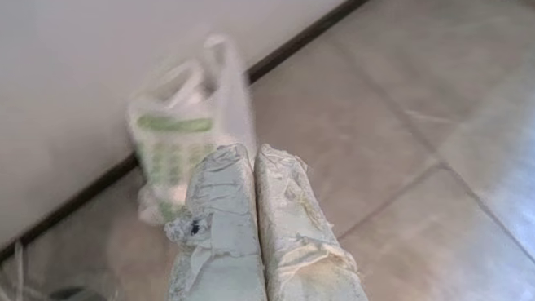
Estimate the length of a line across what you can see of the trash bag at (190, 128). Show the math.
Actual size ≈ 21.5 cm
Opposite edges: (130, 138), (254, 119)
Size in the image = √((254 − 130)² + (138 − 119)²) = 125 px
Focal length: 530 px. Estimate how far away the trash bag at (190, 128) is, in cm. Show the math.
Depth = focal length × actual size / size in the image = 530 × 21.5 / 125 = 91.2 cm
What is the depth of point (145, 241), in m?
1.06
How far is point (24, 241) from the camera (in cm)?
107.0
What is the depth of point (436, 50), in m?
1.09
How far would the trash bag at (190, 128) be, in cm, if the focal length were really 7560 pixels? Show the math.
Depth = focal length × actual size / size in the image = 7560 × 21.5 / 125 = 1300.3 cm
